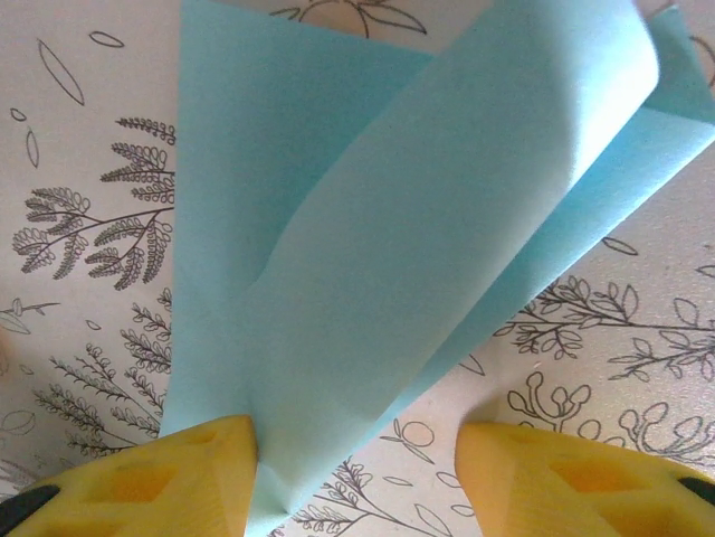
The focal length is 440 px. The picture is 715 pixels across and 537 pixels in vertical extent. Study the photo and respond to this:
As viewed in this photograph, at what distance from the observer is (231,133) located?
7.7 centimetres

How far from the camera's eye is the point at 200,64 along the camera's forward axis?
74mm

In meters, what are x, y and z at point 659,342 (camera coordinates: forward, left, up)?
(0.070, -0.048, -0.012)

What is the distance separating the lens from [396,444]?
9.5 centimetres

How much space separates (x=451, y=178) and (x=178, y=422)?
9.5cm

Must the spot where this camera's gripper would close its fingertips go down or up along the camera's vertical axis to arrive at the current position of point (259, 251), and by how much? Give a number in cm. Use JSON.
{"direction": "up", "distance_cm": 3.9}

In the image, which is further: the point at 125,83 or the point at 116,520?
the point at 125,83

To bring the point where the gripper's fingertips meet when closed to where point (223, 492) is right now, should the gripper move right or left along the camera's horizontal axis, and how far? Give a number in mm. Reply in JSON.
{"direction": "left", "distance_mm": 24}

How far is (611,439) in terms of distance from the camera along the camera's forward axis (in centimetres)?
7.9

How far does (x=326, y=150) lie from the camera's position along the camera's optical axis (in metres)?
0.073

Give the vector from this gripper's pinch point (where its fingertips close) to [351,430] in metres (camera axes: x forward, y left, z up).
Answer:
(0.001, 0.003, 0.001)

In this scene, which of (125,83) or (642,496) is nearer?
(642,496)

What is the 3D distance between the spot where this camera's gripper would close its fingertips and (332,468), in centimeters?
1.6

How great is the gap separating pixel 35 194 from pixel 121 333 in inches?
1.47

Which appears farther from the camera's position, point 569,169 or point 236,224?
point 236,224

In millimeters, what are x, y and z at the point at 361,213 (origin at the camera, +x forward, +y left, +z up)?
(73, 0, 9)

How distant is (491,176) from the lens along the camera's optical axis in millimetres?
64

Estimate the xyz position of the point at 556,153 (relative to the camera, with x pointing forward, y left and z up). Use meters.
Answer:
(0.060, -0.027, 0.016)

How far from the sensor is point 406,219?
7.1 cm

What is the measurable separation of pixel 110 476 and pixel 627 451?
3.25 inches

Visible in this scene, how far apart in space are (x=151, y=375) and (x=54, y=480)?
0.149 feet

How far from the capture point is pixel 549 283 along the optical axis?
71 mm

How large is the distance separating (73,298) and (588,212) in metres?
0.115

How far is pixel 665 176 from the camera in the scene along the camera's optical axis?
6.0 cm

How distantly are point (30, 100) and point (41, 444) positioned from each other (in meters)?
0.112
